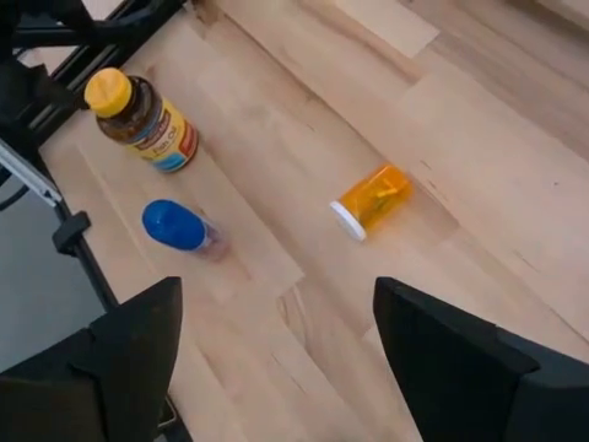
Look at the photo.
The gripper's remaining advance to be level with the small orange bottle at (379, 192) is 25.6 cm.
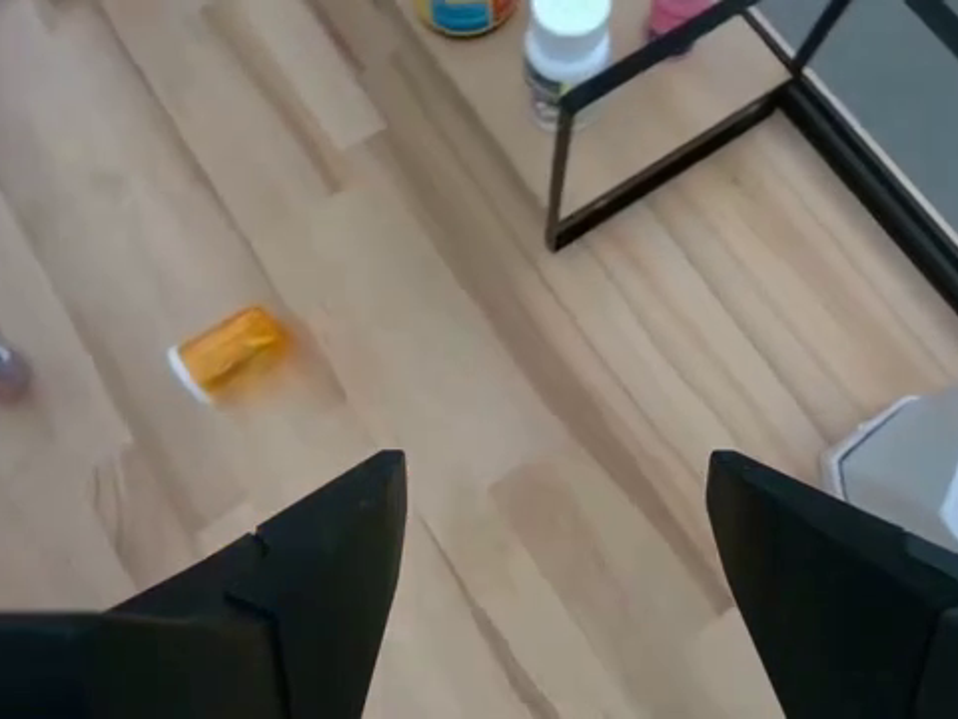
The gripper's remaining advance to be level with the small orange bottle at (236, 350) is 30.7 cm.
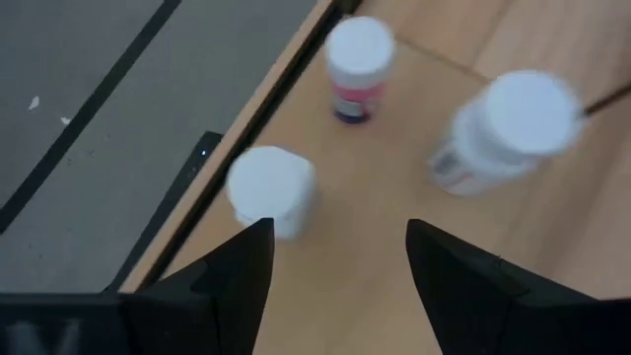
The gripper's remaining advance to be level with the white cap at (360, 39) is 9.9 cm.
